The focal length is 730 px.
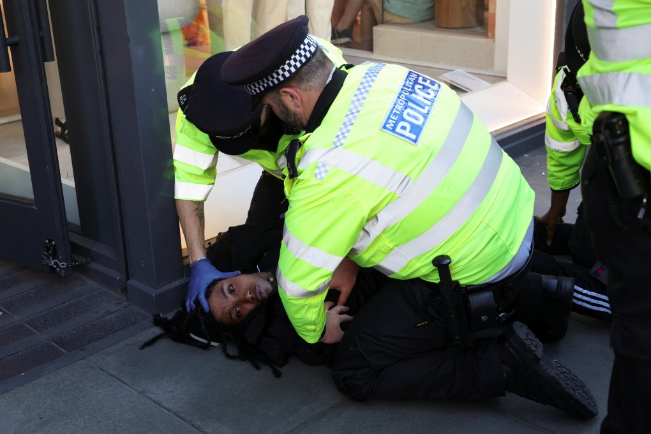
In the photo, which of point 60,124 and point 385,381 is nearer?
point 385,381

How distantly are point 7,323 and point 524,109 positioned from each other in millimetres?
3878

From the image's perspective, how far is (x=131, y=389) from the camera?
2836 mm

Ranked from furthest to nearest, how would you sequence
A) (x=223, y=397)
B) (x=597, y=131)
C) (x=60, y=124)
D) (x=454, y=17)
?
(x=454, y=17) > (x=60, y=124) > (x=223, y=397) > (x=597, y=131)

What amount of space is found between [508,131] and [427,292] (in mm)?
2907

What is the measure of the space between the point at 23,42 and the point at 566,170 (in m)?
2.49

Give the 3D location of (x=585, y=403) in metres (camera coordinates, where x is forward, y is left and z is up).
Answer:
(2.48, -0.88, -0.63)

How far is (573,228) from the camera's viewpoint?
145 inches

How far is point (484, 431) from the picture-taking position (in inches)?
99.3

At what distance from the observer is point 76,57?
329cm

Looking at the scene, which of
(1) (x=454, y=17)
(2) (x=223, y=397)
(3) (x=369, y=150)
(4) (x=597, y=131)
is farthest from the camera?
(1) (x=454, y=17)

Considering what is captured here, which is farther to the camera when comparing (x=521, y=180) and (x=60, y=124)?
(x=60, y=124)

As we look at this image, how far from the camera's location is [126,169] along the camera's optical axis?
3.22 m

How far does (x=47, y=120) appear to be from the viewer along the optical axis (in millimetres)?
3293

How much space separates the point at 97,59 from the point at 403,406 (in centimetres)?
189

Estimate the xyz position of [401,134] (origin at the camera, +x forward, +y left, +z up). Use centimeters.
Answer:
(232, -24, 26)

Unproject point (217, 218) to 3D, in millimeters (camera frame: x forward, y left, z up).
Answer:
(3848, 567, -8)

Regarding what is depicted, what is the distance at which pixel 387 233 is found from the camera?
7.99ft

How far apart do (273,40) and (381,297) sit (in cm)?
102

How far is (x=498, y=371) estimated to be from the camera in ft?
8.43

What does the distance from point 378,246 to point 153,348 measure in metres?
1.20

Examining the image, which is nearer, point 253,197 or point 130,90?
point 130,90

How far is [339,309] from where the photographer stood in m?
2.95
